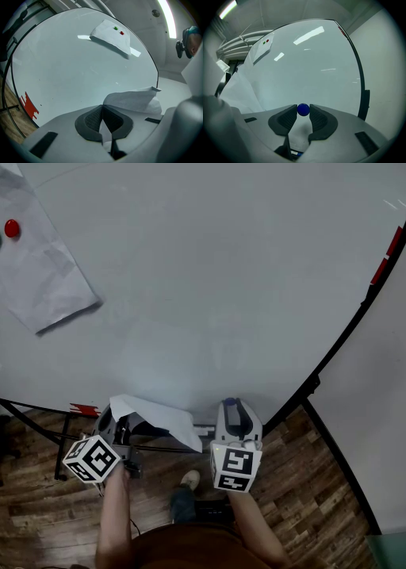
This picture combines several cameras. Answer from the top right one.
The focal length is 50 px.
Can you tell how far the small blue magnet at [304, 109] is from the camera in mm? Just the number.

98

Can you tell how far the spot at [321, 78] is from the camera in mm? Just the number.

137

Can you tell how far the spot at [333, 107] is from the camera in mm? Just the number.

115

